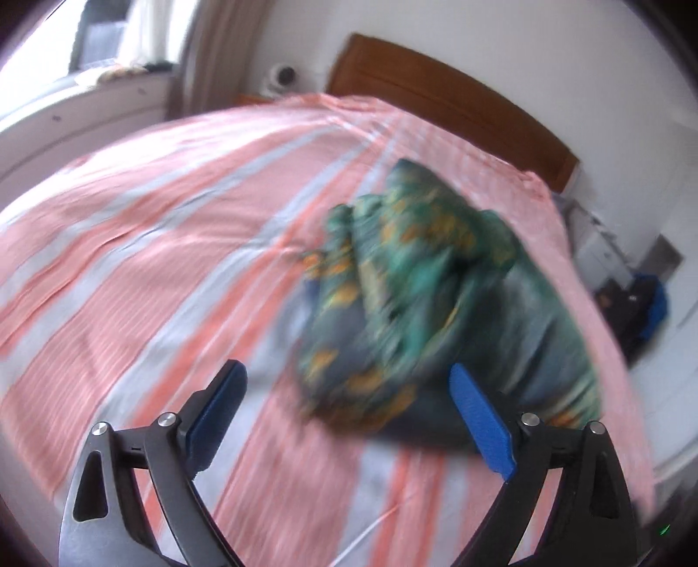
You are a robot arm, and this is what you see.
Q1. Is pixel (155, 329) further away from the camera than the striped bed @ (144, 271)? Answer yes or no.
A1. no

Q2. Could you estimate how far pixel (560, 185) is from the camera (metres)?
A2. 1.441 m

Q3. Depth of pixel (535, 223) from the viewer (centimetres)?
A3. 120.6 cm

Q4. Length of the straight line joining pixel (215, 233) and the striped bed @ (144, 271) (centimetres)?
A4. 10.0 cm

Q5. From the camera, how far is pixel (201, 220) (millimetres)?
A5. 289 mm

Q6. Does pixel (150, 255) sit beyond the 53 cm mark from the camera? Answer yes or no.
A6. no

